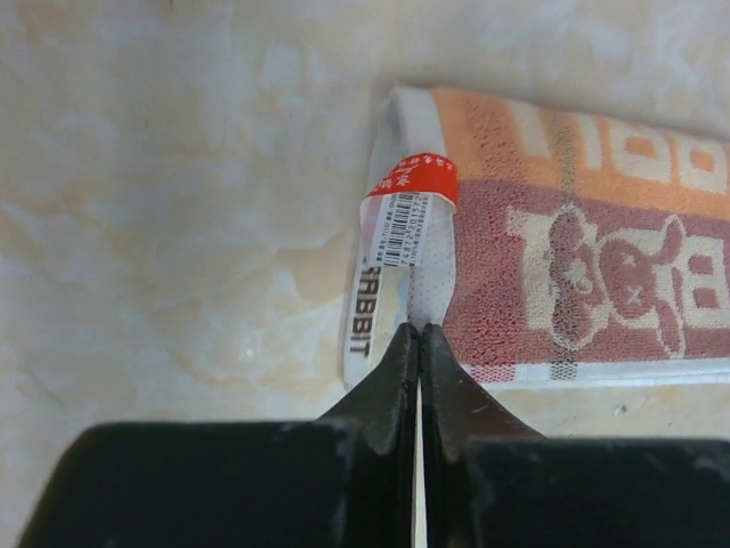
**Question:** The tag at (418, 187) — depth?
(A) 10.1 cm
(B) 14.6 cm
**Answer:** B

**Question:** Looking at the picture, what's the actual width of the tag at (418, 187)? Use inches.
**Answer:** 0.8 in

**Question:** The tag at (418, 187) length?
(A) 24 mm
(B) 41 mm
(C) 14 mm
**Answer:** B

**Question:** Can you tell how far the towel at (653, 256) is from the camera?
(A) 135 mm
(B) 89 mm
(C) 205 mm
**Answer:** C

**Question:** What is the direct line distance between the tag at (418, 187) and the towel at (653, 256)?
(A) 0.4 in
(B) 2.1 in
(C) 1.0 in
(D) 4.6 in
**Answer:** D

